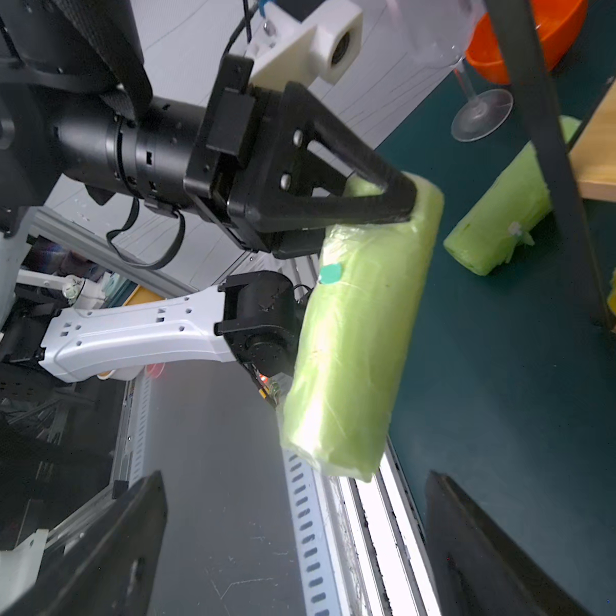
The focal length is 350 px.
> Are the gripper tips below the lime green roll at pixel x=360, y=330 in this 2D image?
Yes.
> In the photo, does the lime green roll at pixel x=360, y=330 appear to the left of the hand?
no
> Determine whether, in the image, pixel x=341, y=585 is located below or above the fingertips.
In the image, pixel x=341, y=585 is below the fingertips.
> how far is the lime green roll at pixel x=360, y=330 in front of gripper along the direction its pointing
Looks like 7.2 cm.
